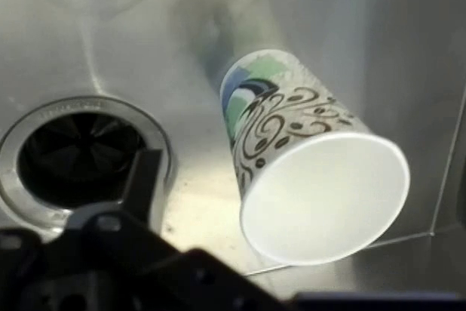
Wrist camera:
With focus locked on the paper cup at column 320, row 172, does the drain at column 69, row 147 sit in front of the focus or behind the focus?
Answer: behind the focus
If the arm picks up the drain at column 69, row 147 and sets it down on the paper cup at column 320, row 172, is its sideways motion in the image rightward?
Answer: yes
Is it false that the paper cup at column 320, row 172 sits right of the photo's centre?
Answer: no
